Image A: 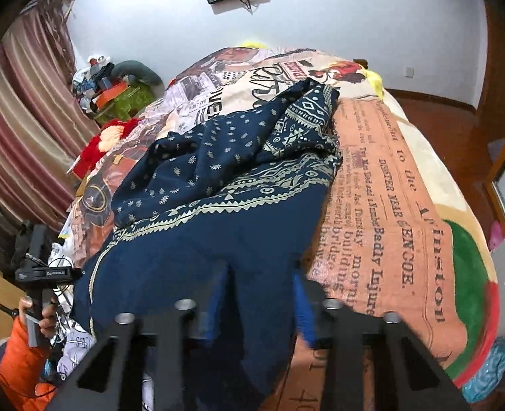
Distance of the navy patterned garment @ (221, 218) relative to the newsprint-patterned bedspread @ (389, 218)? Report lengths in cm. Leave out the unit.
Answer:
13.3
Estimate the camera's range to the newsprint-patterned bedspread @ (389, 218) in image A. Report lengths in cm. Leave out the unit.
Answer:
14.0
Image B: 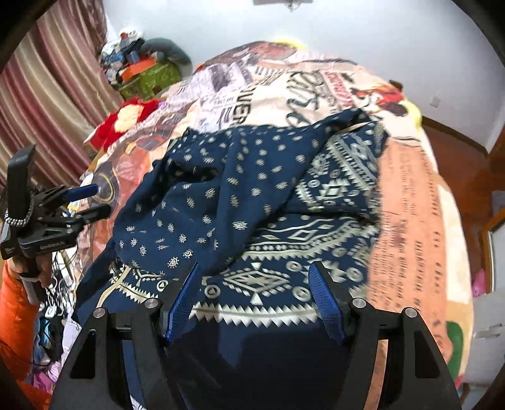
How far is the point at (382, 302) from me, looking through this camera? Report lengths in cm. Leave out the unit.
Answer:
12.6
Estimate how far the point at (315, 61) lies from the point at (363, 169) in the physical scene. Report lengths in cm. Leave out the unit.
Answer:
58.4
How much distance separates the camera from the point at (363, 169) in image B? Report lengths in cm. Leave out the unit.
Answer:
19.2
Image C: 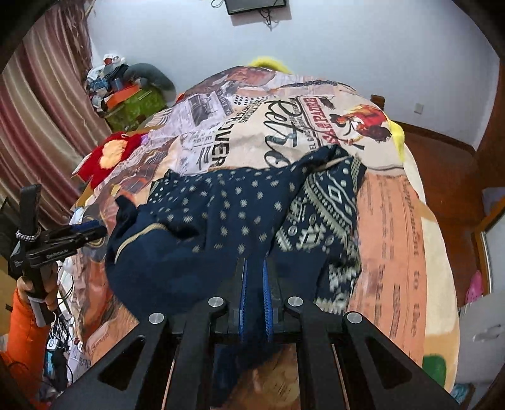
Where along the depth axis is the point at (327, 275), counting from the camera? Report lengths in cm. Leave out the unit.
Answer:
19.5
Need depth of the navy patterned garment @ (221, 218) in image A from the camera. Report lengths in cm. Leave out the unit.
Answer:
15.4
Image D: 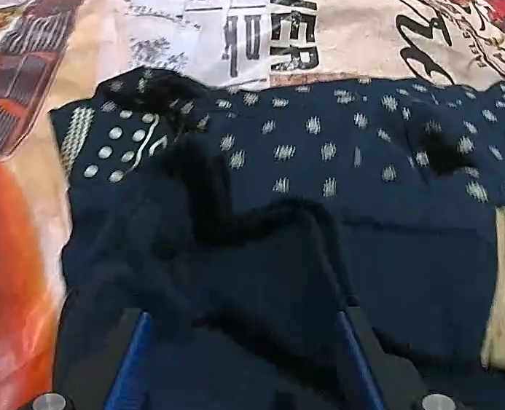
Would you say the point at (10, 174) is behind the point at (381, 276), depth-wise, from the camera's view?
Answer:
yes
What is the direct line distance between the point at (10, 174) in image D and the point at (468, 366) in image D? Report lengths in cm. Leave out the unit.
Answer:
27.6
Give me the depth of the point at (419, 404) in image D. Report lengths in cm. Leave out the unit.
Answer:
7.4
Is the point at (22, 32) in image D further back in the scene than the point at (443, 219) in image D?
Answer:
yes
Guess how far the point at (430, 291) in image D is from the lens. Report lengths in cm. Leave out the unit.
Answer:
15.7
